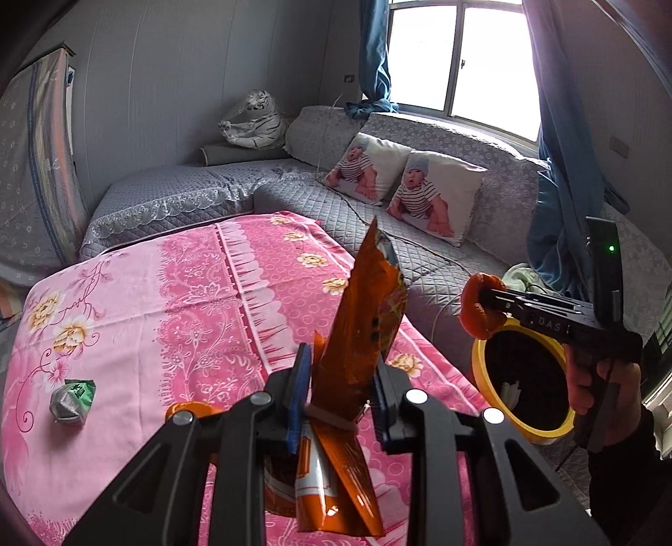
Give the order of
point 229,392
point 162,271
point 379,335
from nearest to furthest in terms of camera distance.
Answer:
point 379,335 → point 229,392 → point 162,271

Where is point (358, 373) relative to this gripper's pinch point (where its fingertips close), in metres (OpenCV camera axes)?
(0.009, -0.002, -0.037)

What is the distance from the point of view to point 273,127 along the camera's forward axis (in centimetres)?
177.9

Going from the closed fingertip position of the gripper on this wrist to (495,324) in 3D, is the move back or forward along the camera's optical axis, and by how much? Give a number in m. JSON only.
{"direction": "forward", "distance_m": 0.086}

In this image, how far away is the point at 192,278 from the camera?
1.258 feet

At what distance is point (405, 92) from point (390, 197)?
114.3 centimetres

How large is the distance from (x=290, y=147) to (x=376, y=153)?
104.6 cm

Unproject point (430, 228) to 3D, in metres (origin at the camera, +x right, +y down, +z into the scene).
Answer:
(0.389, -0.237, 1.001)

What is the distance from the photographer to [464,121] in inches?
52.16

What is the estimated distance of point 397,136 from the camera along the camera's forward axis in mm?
1260

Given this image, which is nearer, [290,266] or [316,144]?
[290,266]

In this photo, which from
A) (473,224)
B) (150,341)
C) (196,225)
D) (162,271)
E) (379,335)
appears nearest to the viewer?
(379,335)

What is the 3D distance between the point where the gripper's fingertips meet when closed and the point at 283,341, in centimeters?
19.9

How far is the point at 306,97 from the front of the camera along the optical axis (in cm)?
199.1

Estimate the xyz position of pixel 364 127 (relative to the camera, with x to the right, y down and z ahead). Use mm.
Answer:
(177, -1004, 1413)

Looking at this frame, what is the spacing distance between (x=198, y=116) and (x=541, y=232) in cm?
236.2

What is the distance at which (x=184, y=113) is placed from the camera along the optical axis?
144.4 centimetres

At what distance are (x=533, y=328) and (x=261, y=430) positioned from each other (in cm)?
20.9

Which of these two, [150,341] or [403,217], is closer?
[150,341]

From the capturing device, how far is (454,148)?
3.455 ft

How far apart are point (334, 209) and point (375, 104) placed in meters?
0.992

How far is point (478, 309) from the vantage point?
0.722ft

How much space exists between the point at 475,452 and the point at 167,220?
136.0cm

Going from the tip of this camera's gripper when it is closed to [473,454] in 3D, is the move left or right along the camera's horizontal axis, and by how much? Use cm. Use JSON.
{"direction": "right", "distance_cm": 4.4}

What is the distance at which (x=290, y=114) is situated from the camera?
201.7cm

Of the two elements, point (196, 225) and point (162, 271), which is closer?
point (162, 271)

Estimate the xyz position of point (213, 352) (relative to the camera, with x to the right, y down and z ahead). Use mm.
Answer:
(-152, 83, 287)
